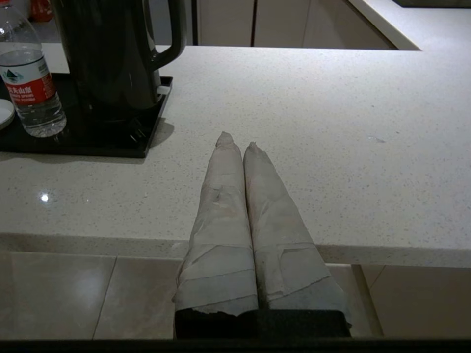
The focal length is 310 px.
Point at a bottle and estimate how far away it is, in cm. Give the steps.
Position in the image: (11, 36)
Edge pixels: (1, 75), (43, 57)
Apparent span = √((43 − 1)² + (75 − 57)²) = 46 px
Actual span ≈ 5.9 cm
Depth = focal length × actual span ÷ apparent span = 310 × 5.9 ÷ 46 = 39.8 cm
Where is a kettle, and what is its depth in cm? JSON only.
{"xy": [116, 60], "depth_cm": 44.0}
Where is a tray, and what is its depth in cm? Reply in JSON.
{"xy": [120, 141], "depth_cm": 45.8}
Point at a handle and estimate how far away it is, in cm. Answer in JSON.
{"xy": [162, 58], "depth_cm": 47.9}
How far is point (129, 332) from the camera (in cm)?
105.6
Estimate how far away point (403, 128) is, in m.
0.510
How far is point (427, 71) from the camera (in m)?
0.666
